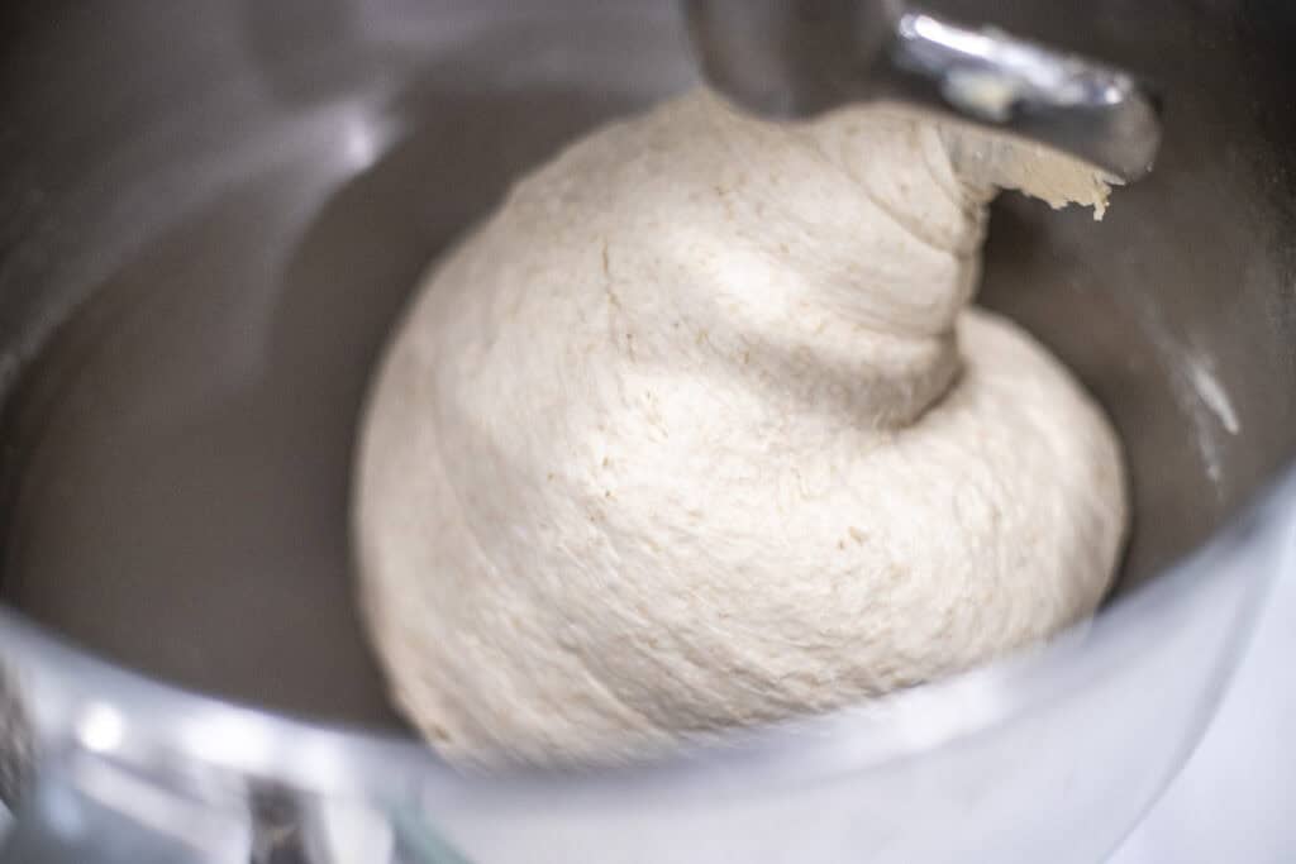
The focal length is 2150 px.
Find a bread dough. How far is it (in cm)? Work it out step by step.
Position in the image: (718, 444)
Edge pixels: (361, 574), (1101, 191)
Size in pixels = sqrt((1101 - 361)**2 + (574 - 191)**2) = 833 px
True size ~ 16.0 cm
Depth = focal length * true size / size in pixels = 2150 * 16.0 / 833 = 41.3 cm
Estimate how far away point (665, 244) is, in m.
0.411
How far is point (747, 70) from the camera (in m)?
0.366
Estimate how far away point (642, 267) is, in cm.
41.2
